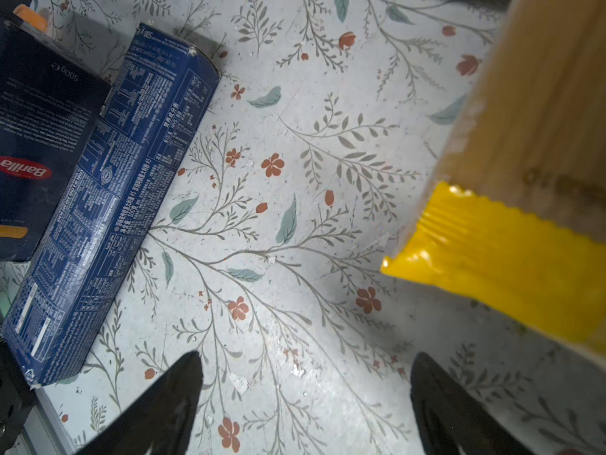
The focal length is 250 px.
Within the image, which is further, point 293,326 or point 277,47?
point 277,47

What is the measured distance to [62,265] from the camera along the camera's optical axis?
0.20 m

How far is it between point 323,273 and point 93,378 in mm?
217

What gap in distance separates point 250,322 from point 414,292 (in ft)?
0.35

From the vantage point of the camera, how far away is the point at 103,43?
0.901 ft

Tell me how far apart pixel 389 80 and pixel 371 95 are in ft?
0.04

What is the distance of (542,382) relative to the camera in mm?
116

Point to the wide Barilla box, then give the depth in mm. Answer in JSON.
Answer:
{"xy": [30, 150], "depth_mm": 223}

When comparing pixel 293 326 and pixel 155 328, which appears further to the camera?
pixel 155 328

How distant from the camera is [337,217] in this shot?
0.522 ft

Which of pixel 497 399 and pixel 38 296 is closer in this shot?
pixel 497 399

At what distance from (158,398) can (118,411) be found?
190 mm

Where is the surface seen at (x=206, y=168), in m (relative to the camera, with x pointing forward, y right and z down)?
(0.202, -0.076, -0.043)

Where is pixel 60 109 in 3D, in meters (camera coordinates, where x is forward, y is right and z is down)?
(0.230, -0.216, -0.098)

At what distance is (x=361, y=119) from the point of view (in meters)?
0.16

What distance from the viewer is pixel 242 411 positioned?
0.17 meters

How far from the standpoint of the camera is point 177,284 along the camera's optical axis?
0.20 meters

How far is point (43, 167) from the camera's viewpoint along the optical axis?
237mm
